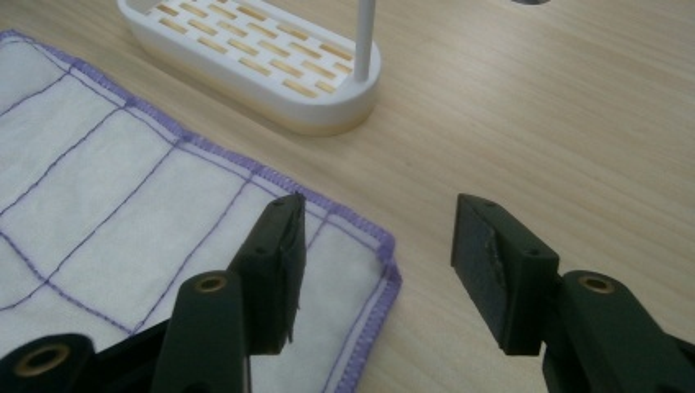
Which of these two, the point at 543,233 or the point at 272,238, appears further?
the point at 543,233

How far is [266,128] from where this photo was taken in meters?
0.197

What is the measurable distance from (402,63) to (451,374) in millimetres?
177

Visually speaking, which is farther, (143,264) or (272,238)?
(143,264)

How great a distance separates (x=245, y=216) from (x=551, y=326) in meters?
0.137

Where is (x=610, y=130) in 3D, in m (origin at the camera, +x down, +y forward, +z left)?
(-0.039, 0.207, -0.155)

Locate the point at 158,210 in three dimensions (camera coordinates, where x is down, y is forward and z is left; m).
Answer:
(0.007, 0.172, 0.091)

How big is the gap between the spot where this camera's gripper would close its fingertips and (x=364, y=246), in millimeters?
58

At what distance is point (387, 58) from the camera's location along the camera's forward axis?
0.745 feet

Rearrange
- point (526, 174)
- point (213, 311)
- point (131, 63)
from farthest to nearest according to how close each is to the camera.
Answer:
point (131, 63) > point (526, 174) > point (213, 311)

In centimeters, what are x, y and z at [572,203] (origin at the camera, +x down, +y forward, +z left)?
(0.4, 18.3, -11.7)

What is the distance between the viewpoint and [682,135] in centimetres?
20.8

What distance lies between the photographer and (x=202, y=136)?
0.635 feet

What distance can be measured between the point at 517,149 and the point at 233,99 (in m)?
0.162

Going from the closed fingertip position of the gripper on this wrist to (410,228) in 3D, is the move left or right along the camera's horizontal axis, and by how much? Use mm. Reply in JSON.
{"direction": "right", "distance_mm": 22}

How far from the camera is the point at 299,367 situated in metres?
0.143

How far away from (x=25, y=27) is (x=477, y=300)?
307 millimetres

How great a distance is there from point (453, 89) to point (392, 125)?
0.049m

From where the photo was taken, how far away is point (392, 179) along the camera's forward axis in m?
0.185

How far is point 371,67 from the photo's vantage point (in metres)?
0.185

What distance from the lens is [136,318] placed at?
0.148 meters

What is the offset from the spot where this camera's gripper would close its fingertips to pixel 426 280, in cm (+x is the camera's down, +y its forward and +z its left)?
(3.2, 4.9, -2.8)

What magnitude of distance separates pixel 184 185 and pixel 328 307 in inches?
3.71

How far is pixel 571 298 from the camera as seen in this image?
6.2cm

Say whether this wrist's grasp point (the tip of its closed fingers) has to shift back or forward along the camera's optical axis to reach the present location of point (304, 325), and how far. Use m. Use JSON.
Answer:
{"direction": "forward", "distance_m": 0.038}

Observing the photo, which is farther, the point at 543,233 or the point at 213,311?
the point at 543,233

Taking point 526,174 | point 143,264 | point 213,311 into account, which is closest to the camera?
point 213,311
